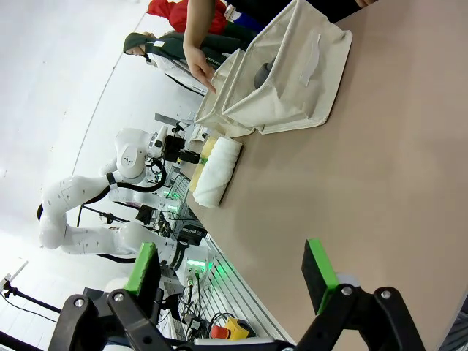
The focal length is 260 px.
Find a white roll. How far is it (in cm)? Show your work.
Location: (218, 170)
Endpoints: (202, 205), (232, 140)
Span in the image = sqrt((232 - 202)^2 + (205 - 140)^2) = 72 px
Actual span: about 20.7 cm
Depth = focal length * actual span / span in the image = 260 * 20.7 / 72 = 74.8 cm
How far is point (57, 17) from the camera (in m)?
3.56
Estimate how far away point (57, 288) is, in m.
3.07
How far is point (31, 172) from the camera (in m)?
3.67
